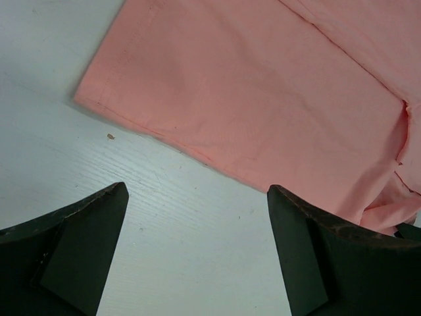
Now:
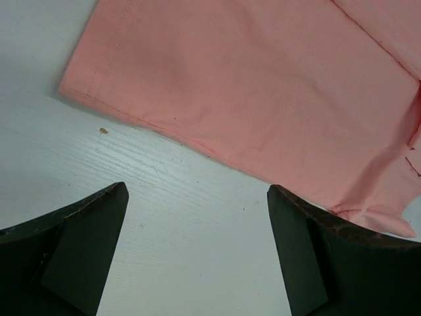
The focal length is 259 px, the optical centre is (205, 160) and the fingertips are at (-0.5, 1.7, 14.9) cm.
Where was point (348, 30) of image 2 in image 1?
[332, 53]
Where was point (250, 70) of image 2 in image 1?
[243, 86]
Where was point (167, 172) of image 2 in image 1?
[167, 178]
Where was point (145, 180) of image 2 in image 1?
[147, 185]
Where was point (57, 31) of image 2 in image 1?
[76, 49]
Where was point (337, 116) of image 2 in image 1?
[326, 130]
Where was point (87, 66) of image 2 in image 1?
[100, 78]
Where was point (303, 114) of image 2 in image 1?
[294, 127]
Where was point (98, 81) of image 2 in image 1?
[108, 92]
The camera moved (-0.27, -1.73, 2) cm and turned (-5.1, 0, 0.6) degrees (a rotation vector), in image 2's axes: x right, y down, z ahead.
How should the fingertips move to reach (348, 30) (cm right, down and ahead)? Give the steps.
Same point in image 1: (332, 53)
Lens distortion: small
Corrected for the turn = (332, 53) rotated by (5.1, 0, -0.6) degrees = (336, 23)
Parallax in x = 336 − 348 = -12 px
Pixels from centre = 336 − 205 = 131 px
Depth = (focal length × move right − pixels from centre × move ahead) / parallax = (259 × (-0.27) − 131 × 2) / (-12) = (-69.93 − 262) / (-12) = -331.93 / (-12) = 27.7 cm
Right of the camera ≈ 15.5 cm
Down from the camera ≈ -14.1 cm
From the fingertips = (right, down, depth) − fingertips = (15.5, -14.1, 27.7) − (-0.5, 1.7, 14.9) = (16.0, -15.8, 12.8) cm
If I closed now, would that point be between the fingertips? no
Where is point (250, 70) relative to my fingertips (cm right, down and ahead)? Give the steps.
Same point in image 1: (243, 86)
Lens distortion: small
Corrected for the turn = (243, 86) rotated by (5.1, 0, -0.6) degrees = (243, 60)
Parallax in y = 60 − 70 = -10 px
Pixels from centre = 60 − 160 = -100 px
Depth = (focal length × move down − pixels from centre × move ahead) / parallax = (259 × (-1.73) − (-100) × 2) / (-10) = (-448.07 − (-200)) / (-10) = -248.07 / (-10) = 24.8 cm
Right of the camera = (x − centre x) × depth / focal length = (250 − 205) × 24.8 / 259 = 4.3 cm
Down from the camera = (y − centre y) × depth / focal length = (70 − 160) × 24.8 / 259 = -8.6 cm
From the fingertips = (right, down, depth) − fingertips = (4.3, -8.6, 24.8) − (-0.5, 1.7, 14.9) = (4.8, -10.3, 9.9) cm
If I closed now, would that point be between the fingertips? no
